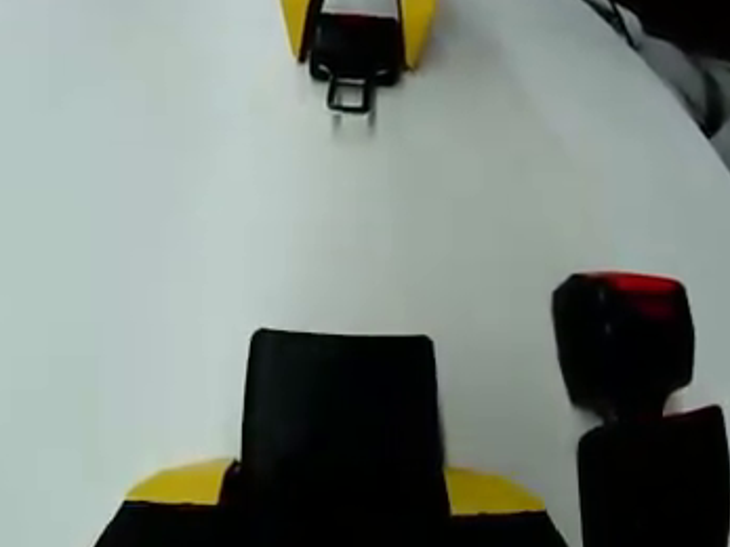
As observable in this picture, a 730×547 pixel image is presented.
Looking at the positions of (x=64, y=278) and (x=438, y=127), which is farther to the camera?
(x=438, y=127)

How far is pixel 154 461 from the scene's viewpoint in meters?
0.122

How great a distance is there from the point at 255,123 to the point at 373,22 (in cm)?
8.8

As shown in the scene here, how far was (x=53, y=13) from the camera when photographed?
0.296 metres

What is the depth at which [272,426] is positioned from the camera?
0.325 ft

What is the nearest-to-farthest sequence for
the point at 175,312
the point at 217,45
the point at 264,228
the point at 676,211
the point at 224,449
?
the point at 224,449
the point at 175,312
the point at 264,228
the point at 676,211
the point at 217,45

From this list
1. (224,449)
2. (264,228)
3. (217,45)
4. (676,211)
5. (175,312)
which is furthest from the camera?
(217,45)

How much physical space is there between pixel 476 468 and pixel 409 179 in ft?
0.397

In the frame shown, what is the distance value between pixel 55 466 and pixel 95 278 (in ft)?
0.250

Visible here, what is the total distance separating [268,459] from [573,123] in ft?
0.761

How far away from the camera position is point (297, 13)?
0.702 ft

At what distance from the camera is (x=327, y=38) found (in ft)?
0.690

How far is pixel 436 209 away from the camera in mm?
183

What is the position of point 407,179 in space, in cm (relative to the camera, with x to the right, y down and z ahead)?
(1.9, -4.1, 19.1)

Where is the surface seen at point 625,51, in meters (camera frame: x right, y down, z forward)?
(0.226, -0.182, 0.295)

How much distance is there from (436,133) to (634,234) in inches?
4.32

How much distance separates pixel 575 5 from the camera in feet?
1.104

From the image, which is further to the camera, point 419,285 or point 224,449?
point 419,285

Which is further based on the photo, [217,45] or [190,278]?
[217,45]

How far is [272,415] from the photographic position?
0.330 feet

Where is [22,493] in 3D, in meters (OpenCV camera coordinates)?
(-0.117, 0.080, 0.107)

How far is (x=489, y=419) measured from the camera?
0.453ft

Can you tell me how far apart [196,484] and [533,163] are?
0.196 m
